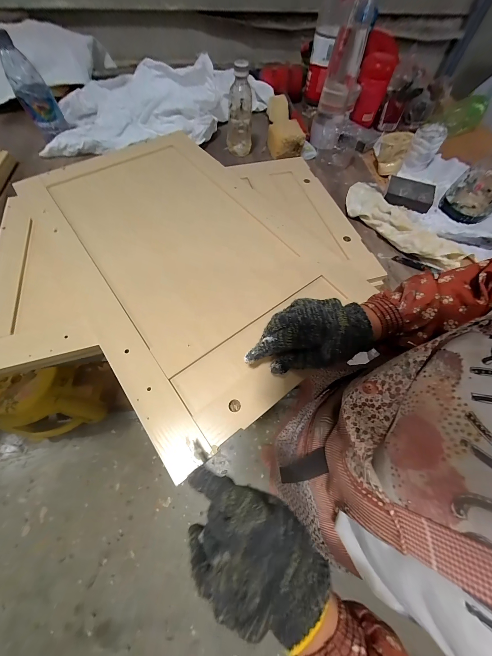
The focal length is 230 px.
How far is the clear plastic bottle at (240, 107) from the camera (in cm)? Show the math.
Edge pixels: (240, 59), (238, 156)
Actual size ~ 23.9 cm
Size in pixels = sqrt((240 - 238)**2 + (156 - 59)**2) = 97 px
Distance = focal length * actual size / size in pixels = 230 * 23.9 / 97 = 56.7 cm
